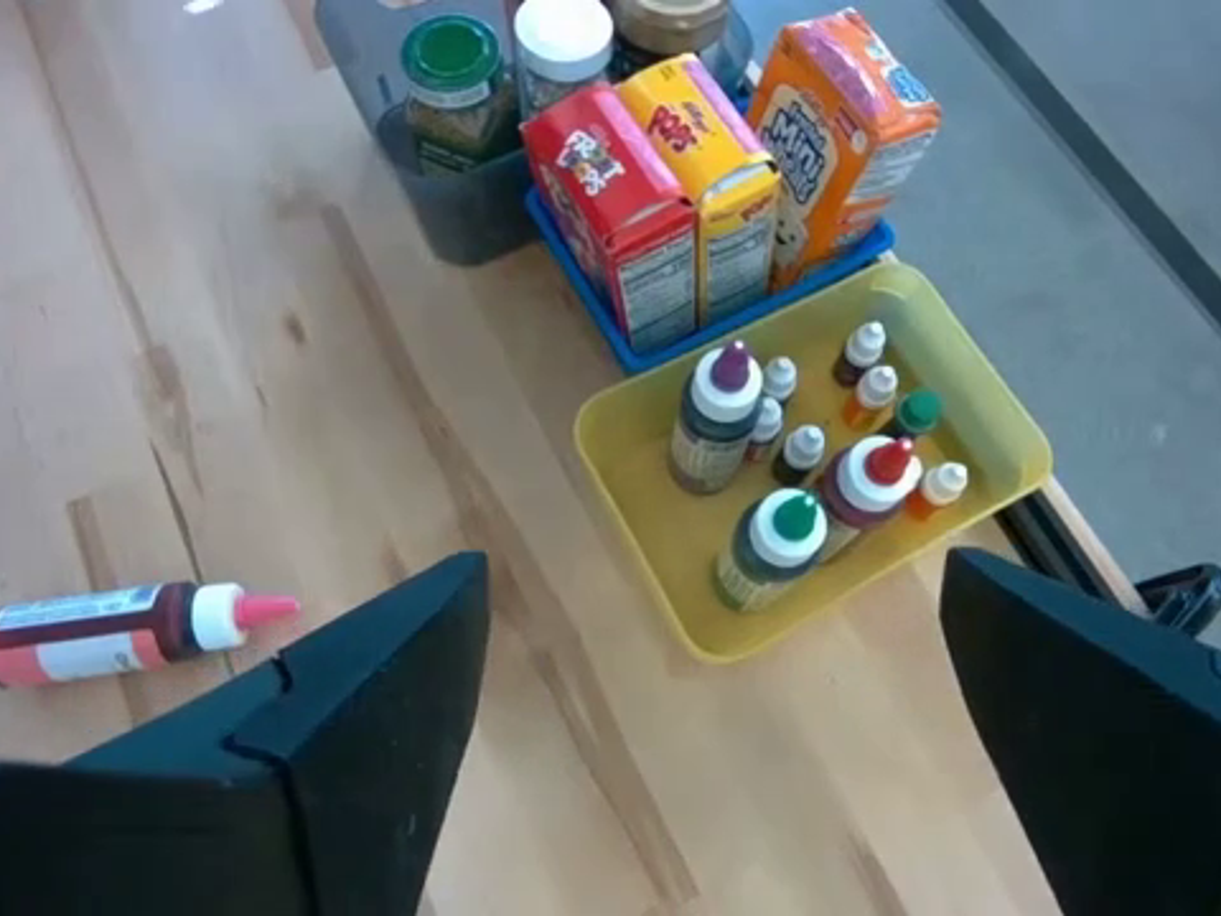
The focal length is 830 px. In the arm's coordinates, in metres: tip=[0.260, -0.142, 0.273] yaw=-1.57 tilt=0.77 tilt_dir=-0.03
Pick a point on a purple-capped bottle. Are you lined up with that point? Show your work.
Purple-capped bottle: at (716, 423)
Going straight down, the gripper lands at: (659, 755)
Offset right in the picture ≈ 0.020 m
Offset up in the picture ≈ 0.121 m
Picture right, in the arm's axes = (cos(yaw), sin(yaw)) = (cos(-1.57), sin(-1.57)) = (0.001, -1.000)
Picture up, in the arm's axes = (-sin(yaw), cos(yaw)) = (1.000, 0.001)
Move = offset right · picture right + offset up · picture up = 0.020 · (0.001, -1.000) + 0.121 · (1.000, 0.001) = (0.121, -0.020) m
Goal = tip + move = (0.260, -0.142) + (0.121, -0.020) = (0.381, -0.162) m
Distance to move = √(0.121² + (-0.020)²) = 0.123 m
Lined up (within 0.02 m)? 0.123 ≥ 0.02, so no
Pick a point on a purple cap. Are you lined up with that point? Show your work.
Purple cap: at (731, 370)
Going straight down, the gripper lands at: (659, 755)
Offset right in the picture ≈ 0.024 m
Offset up in the picture ≈ 0.133 m
Picture right, in the arm's axes = (cos(yaw), sin(yaw)) = (cos(-1.57), sin(-1.57)) = (0.001, -1.000)
Picture up, in the arm's axes = (-sin(yaw), cos(yaw)) = (1.000, 0.001)
Move = offset right · picture right + offset up · picture up = 0.024 · (0.001, -1.000) + 0.133 · (1.000, 0.001) = (0.133, -0.024) m
Goal = tip + move = (0.260, -0.142) + (0.133, -0.024) = (0.393, -0.166) m
Distance to move = √(0.133² + (-0.024)²) = 0.135 m
Lined up (within 0.02 m)? 0.135 ≥ 0.02, so no
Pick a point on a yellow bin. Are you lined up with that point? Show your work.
Yellow bin: at (675, 525)
Going straight down, the gripper lands at: (659, 755)
Offset right in the picture ≈ 0.008 m
Offset up in the picture ≈ 0.108 m
Picture right, in the arm's axes = (cos(yaw), sin(yaw)) = (cos(-1.57), sin(-1.57)) = (0.001, -1.000)
Picture up, in the arm's axes = (-sin(yaw), cos(yaw)) = (1.000, 0.001)
Move = offset right · picture right + offset up · picture up = 0.008 · (0.001, -1.000) + 0.108 · (1.000, 0.001) = (0.108, -0.008) m
Goal = tip + move = (0.260, -0.142) + (0.108, -0.008) = (0.368, -0.150) m
Distance to move = √(0.108² + (-0.008)²) = 0.108 m
Lined up (within 0.02 m)? 0.108 ≥ 0.02, so no
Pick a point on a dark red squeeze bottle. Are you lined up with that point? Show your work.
Dark red squeeze bottle: at (120, 632)
Going straight down, the gripper lands at: (659, 755)
Offset right in the picture ≈ -0.225 m
Offset up in the picture ≈ 0.044 m
Picture right, in the arm's axes = (cos(yaw), sin(yaw)) = (cos(-1.57), sin(-1.57)) = (0.001, -1.000)
Picture up, in the arm's axes = (-sin(yaw), cos(yaw)) = (1.000, 0.001)
Move = offset right · picture right + offset up · picture up = -0.225 · (0.001, -1.000) + 0.044 · (1.000, 0.001) = (0.044, 0.225) m
Goal = tip + move = (0.260, -0.142) + (0.044, 0.225) = (0.304, 0.083) m
Distance to move = √(0.044² + 0.225²) = 0.229 m
Lined up (within 0.02 m)? 0.229 ≥ 0.02, so no
